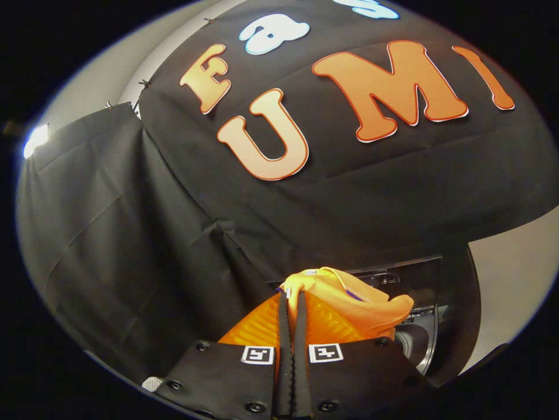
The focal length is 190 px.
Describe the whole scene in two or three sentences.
A fisheye view looks past a black gripper toward a dark fabric backdrop decorated with large cutout letters. The gripper's orange fingers are at a bundle of orange cloth near the bottom of the view. A bright light shows at the far left.
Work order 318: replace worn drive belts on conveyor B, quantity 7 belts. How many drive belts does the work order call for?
7 belts
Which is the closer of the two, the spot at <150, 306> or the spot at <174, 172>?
spot at <150, 306>
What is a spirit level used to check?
A spirit level checks whether a surface is perfectly horizontal or vertical.
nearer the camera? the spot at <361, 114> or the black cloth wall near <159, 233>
spot at <361, 114>
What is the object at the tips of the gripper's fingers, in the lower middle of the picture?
An orange piece of cloth
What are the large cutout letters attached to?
The letters are on the black fabric backdrop.
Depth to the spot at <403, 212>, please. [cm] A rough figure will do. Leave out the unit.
56
